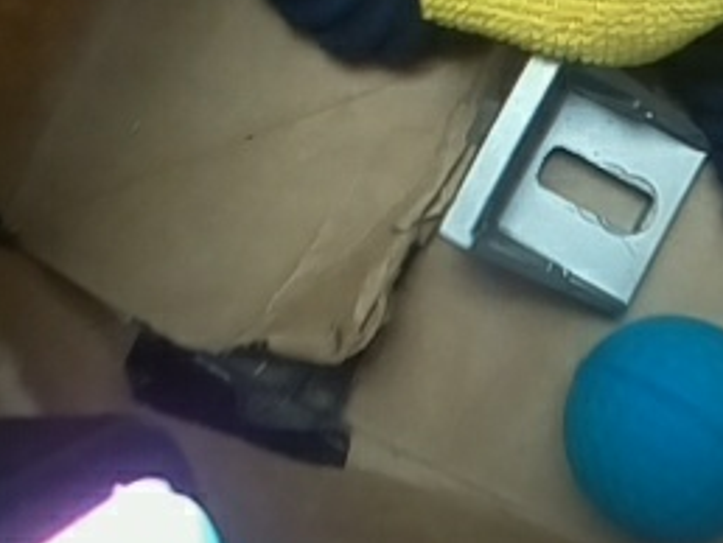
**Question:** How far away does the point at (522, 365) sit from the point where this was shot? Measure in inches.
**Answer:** 7.6 in

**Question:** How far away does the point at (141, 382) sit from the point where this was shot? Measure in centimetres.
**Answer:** 20.0 cm

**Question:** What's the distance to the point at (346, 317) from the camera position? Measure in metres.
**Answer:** 0.188 m

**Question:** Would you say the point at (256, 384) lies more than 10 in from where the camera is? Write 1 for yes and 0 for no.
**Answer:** 0

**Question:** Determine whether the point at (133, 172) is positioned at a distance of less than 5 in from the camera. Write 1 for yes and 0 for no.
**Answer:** 0

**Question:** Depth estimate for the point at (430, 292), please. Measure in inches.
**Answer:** 7.8 in

